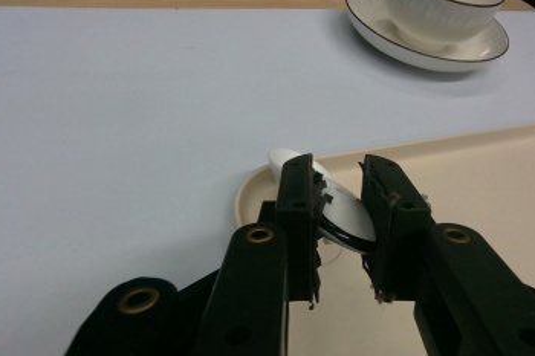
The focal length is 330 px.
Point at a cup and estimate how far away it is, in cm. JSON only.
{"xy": [439, 16], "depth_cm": 29.8}
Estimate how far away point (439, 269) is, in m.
0.067
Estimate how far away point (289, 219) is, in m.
0.076
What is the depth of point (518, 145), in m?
0.286
